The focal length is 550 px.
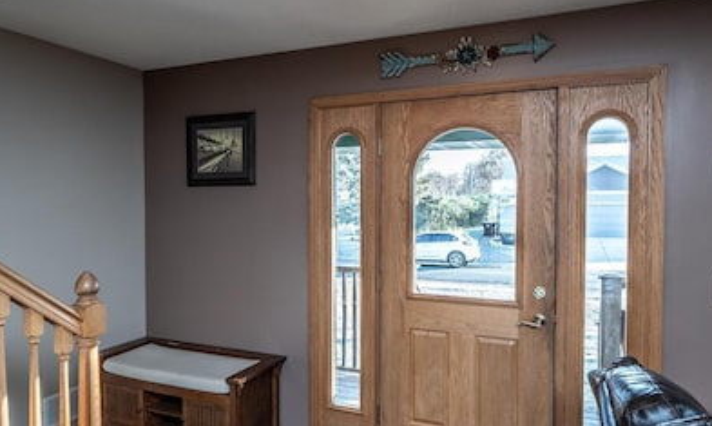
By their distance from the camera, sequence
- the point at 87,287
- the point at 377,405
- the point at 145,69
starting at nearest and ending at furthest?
the point at 87,287 < the point at 377,405 < the point at 145,69

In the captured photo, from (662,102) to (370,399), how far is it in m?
2.09

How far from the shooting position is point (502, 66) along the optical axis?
2.83 m

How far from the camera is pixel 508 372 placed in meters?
2.80

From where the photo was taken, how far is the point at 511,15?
2729 mm

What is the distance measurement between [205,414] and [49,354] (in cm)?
101

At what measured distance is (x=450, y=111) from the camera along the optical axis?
294cm

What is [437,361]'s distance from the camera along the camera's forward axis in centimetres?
295

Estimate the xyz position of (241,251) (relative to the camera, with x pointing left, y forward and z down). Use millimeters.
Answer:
(733, 3437, 248)

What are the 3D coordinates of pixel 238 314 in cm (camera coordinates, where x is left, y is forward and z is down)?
(76, 344, 66)

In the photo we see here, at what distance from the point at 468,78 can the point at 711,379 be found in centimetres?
180

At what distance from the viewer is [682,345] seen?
2.50 meters

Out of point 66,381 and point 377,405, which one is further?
point 377,405

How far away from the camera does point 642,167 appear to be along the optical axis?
257cm

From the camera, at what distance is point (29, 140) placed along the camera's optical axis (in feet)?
9.61

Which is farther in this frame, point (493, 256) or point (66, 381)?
point (493, 256)

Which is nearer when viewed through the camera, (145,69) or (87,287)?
(87,287)

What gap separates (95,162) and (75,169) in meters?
0.16

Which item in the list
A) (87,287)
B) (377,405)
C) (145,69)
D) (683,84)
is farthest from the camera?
(145,69)

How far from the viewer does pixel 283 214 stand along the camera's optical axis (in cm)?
331

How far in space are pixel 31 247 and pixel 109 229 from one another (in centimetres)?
57

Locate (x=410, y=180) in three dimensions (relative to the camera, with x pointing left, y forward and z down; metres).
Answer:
(-0.29, 3.01, -0.17)

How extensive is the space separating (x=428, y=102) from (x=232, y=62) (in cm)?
130
